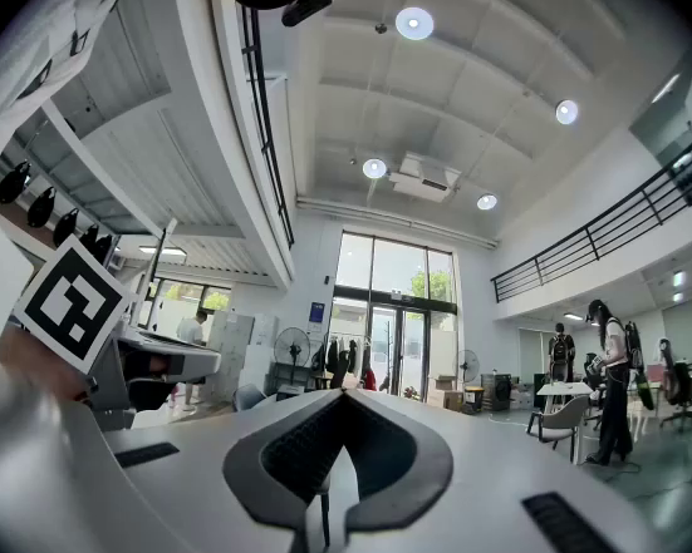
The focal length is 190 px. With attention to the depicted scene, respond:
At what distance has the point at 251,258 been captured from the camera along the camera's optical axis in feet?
12.225

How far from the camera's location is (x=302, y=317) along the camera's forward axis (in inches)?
169.35

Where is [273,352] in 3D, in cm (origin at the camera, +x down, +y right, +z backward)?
(160.6, -155.7, -368.7)

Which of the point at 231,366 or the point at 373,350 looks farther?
the point at 373,350

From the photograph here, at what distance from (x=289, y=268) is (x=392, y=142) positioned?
4.057 meters

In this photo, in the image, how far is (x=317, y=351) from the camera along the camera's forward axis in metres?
4.027

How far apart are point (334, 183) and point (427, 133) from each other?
9.657 feet

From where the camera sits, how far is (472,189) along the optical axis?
4.930m

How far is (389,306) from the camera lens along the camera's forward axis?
16.088 ft

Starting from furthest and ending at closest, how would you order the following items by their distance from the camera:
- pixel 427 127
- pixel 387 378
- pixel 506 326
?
pixel 506 326, pixel 427 127, pixel 387 378

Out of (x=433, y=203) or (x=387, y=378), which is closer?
(x=387, y=378)

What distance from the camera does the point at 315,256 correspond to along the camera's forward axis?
4.957m

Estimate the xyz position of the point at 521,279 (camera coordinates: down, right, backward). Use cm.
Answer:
(-4.0, 483.6, -412.1)

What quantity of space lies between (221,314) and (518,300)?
7322 millimetres

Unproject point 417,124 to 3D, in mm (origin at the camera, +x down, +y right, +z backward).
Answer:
(-3664, 1672, -3786)

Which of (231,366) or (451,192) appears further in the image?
(451,192)

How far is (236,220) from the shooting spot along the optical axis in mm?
2205

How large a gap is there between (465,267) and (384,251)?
101.86 inches

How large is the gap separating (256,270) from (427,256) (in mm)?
4850

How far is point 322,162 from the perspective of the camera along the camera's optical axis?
195.94 inches

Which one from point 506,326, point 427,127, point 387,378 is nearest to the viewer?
point 387,378

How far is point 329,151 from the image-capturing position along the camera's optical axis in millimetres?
4672

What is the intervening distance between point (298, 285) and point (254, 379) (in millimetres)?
2350
